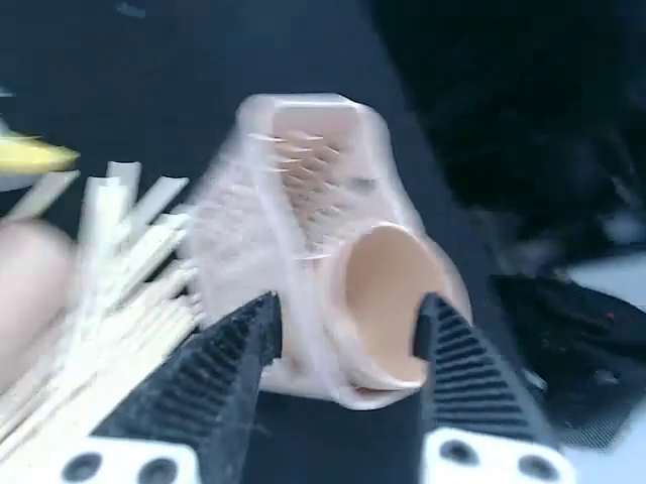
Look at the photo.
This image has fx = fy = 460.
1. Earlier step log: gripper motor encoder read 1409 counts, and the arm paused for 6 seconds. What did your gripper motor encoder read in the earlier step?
1409 counts
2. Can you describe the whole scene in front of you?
A pale pinkish plastic holder with a latticed side and a round opening sits on a dark surface, just beyond my two black ribbed gripper fingers. To the left is a bundle of thin, light-coloured sticks, with something yellow near the edge. The image is rather blurry, and there are dark shapes on the right.
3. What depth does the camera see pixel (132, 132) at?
33.4 cm.
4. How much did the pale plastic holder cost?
I can't tell from a photo.
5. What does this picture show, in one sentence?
It shows my open gripper in front of a pale plastic holder, with a bunch of light-coloured sticks beside it on the left.
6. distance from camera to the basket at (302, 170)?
33.3 cm.
